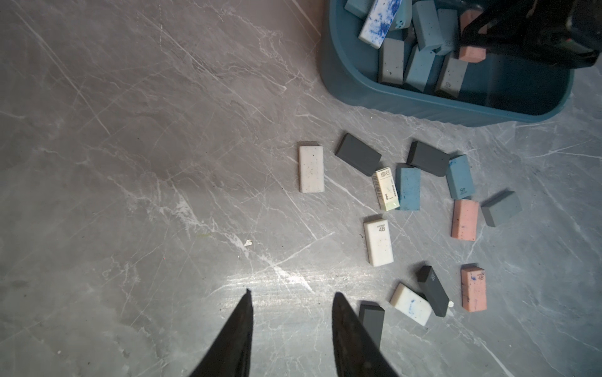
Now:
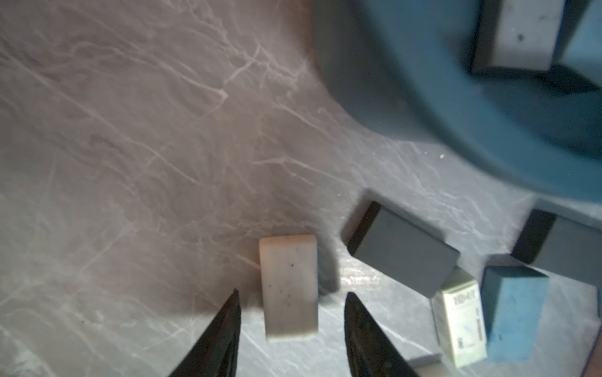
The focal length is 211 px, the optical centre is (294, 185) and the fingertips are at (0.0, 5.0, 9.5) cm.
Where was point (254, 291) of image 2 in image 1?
[294, 174]
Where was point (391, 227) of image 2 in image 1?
[352, 141]
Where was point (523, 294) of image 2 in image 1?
[410, 175]
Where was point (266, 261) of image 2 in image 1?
[302, 153]
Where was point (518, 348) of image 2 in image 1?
[413, 203]
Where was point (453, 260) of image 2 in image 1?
[378, 158]
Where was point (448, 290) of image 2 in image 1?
[378, 170]
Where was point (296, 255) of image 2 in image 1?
[315, 151]
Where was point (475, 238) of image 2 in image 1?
[389, 154]
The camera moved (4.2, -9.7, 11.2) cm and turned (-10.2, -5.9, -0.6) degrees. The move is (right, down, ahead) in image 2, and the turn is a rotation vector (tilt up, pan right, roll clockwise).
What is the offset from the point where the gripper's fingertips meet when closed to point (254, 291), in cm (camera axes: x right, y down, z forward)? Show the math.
Match in image 1: (294, 174)
Lens distortion: small
Corrected for the turn = (294, 174) rotated by (10.2, 5.9, 0.6) degrees = (316, 135)
Parallax in y = 135 − 291 = -156 px
Pixels from centre = 135 − 185 = -50 px
Depth = (focal length × move down − pixels from centre × move ahead) ÷ parallax = (211 × (-9.7) − (-50) × 11.2) ÷ (-156) = (-2046.7 − (-560)) ÷ (-156) = -1486.7 ÷ (-156) = 9.5 cm
Right of the camera ≈ -1.8 cm
Down from the camera ≈ 4.5 cm
From the fingertips = (right, down, depth) − fingertips = (-1.8, 4.5, 9.5) − (0.0, 5.0, 9.5) = (-1.8, -0.5, 0.0) cm
Is that point where the fingertips would close? yes
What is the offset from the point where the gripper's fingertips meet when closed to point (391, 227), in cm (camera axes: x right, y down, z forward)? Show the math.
Match in image 1: (352, 141)
Lens distortion: small
Corrected for the turn = (352, 141) rotated by (10.2, 5.9, 0.6) degrees = (381, 98)
Parallax in y = 98 − 227 = -129 px
Pixels from centre = 98 − 185 = -87 px
Depth = (focal length × move down − pixels from centre × move ahead) ÷ parallax = (211 × (-9.7) − (-87) × 11.2) ÷ (-129) = (-2046.7 − (-974.4)) ÷ (-129) = -1072.3 ÷ (-129) = 8.3 cm
Right of the camera = (x − centre x) × depth ÷ focal length = (391 − 294) × 8.3 ÷ 211 = 3.8 cm
Down from the camera = (y − centre y) × depth ÷ focal length = (227 − 185) × 8.3 ÷ 211 = 1.7 cm
From the fingertips = (right, down, depth) − fingertips = (3.8, 1.7, 8.3) − (0.0, 5.0, 9.5) = (3.8, -3.3, -1.2) cm
Is that point where the fingertips would close? no
